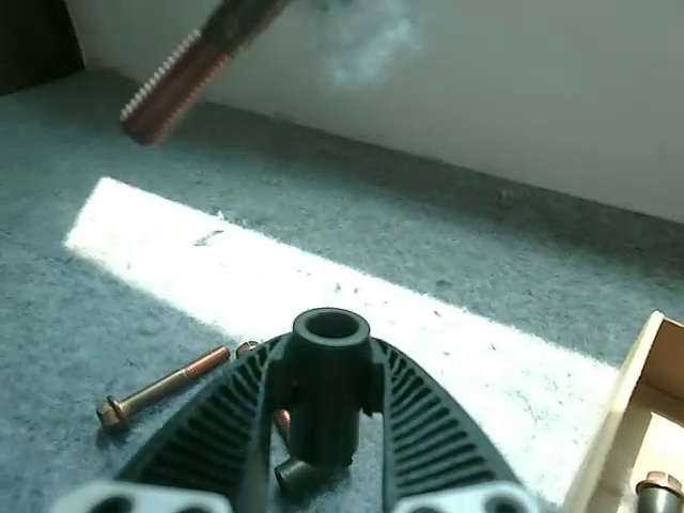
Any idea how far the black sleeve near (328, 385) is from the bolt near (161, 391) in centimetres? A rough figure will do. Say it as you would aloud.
Nineteen centimetres.

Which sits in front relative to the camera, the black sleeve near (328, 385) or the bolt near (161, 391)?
The black sleeve.

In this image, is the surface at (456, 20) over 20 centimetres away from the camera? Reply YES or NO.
YES.

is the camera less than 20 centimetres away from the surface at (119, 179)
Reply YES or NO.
NO.

